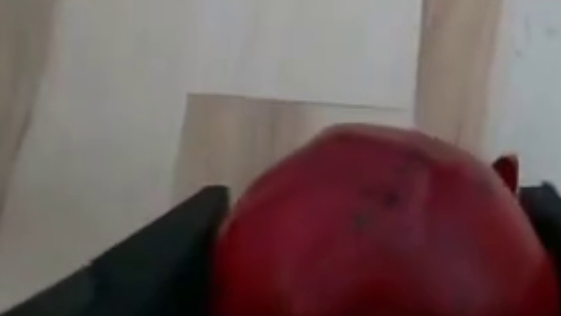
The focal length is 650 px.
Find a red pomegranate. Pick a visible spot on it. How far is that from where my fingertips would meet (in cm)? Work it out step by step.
Where the fingertips would meet: pixel (372, 210), depth ≈ 10.9 cm
Red pomegranate: pixel (387, 290), depth ≈ 6.8 cm
Forward = object depth - fingertip depth = 6.8 - 10.9 = -4.1 cm
Right of the fingertips ≈ -0.2 cm
Down from the fingertips ≈ 0.1 cm
Straight-line distance = sqrt(forward^2 + right^2 + down^2) = sqrt((-4.1)^2 + (-0.2)^2 + 0.1^2) = 4.1 cm
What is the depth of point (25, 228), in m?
0.117
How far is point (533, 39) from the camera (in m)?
0.115
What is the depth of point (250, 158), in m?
0.115
